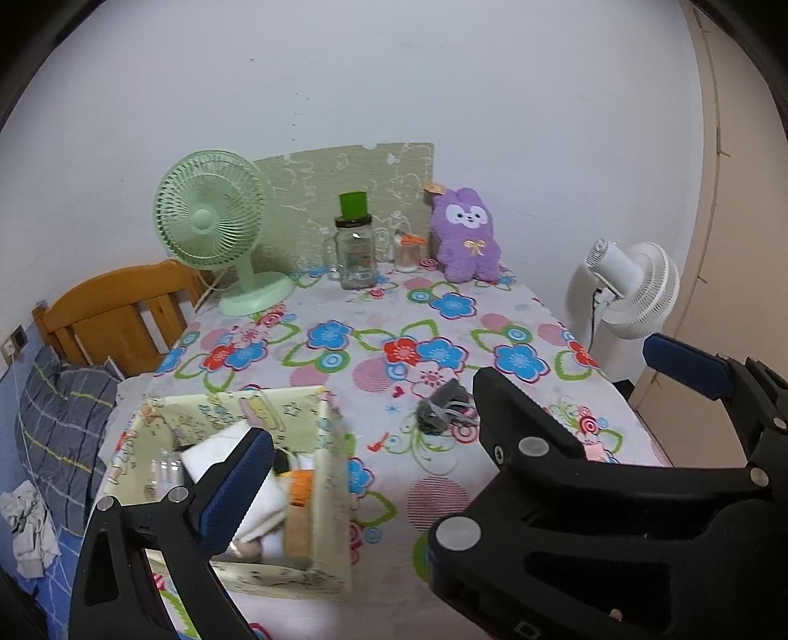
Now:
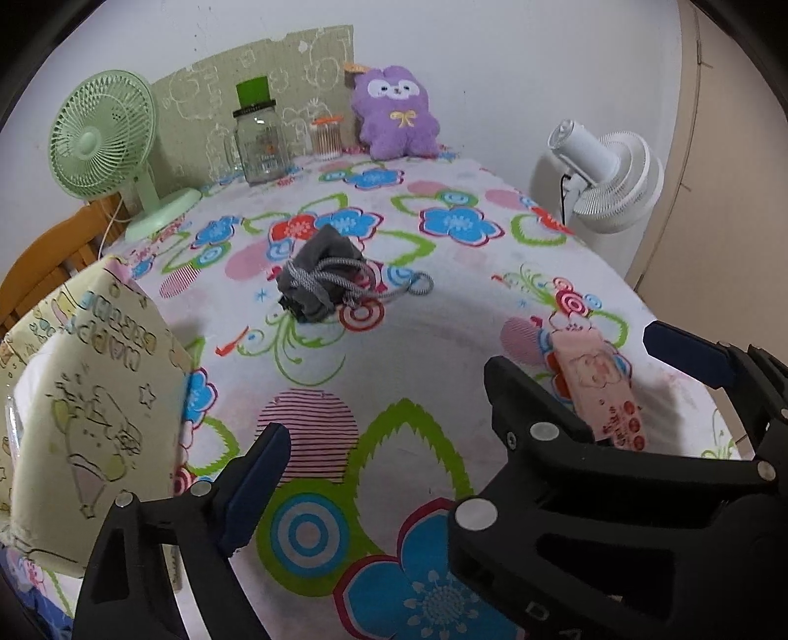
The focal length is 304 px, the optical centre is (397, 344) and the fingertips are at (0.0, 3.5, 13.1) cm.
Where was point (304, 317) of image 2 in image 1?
[430, 432]
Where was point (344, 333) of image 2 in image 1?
[456, 443]
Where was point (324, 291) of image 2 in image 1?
[448, 419]
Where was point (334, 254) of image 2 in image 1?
[458, 399]
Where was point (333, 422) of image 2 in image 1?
[455, 497]
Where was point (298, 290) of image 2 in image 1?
[434, 418]
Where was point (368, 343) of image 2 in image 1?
[471, 451]
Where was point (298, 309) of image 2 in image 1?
[431, 428]
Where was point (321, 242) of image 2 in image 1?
[452, 391]
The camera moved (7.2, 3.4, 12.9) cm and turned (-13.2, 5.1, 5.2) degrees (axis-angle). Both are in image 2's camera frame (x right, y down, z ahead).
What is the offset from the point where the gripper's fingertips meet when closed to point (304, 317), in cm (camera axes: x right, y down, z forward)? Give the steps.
In image 1: (430, 432)
Lens distortion: small
With the camera's turn undone = (430, 432) rotated by (13.2, -5.1, -5.2) degrees = (406, 357)
Shift in x = 406 - 304 = 102 px
Pixels from centre = 406 - 397 = 9 px
Depth = (focal length × move right - pixels from centre × move ahead) / shift = (304 × 7.2 - 9 × 12.9) / 102 = (2188.8 - 116.1) / 102 = 2072.7 / 102 = 20.3 cm
Right of the camera ≈ -6.4 cm
Down from the camera ≈ -1.8 cm
From the fingertips = (right, down, depth) - fingertips = (-6.4, -1.8, 20.3) - (0.0, 3.5, 13.1) = (-6.4, -5.3, 7.2) cm
If I closed now, would that point be between the fingertips? no
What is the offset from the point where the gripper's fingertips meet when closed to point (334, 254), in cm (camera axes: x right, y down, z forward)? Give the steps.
In image 1: (458, 399)
Lens distortion: small
With the camera's turn undone = (458, 399) rotated by (13.2, -5.1, -5.2) degrees = (431, 324)
Shift in x = 431 - 334 = 97 px
Pixels from centre = 431 - 397 = 34 px
Depth = (focal length × move right - pixels from centre × move ahead) / shift = (304 × 7.2 - 34 × 12.9) / 97 = (2188.8 - 438.6) / 97 = 1750.2 / 97 = 18.0 cm
Right of the camera ≈ -3.9 cm
Down from the camera ≈ -5.6 cm
From the fingertips = (right, down, depth) - fingertips = (-3.9, -5.6, 18.0) - (0.0, 3.5, 13.1) = (-3.9, -9.1, 4.9) cm
If I closed now, would that point be between the fingertips? no
